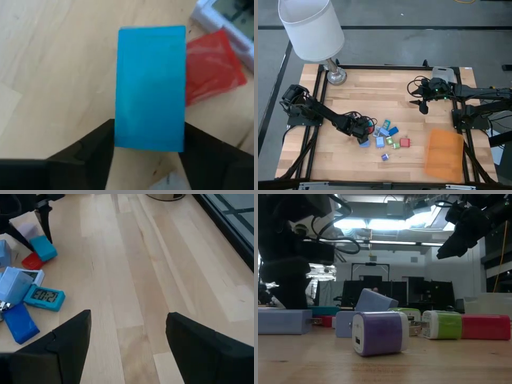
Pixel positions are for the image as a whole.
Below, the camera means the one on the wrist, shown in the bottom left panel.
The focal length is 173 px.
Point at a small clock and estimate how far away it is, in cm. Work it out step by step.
Pixel: (44, 296)
Endpoints: (27, 293), (63, 302)
Span in pixels = sqrt((63 - 27)^2 + (302 - 293)^2) = 37 px
Physical span ≈ 6.7 cm
Depth = focal length * physical span / span in pixels = 173 * 6.7 / 37 = 31.3 cm
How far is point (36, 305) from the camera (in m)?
0.297
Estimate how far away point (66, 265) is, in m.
0.361
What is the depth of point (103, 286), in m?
0.329
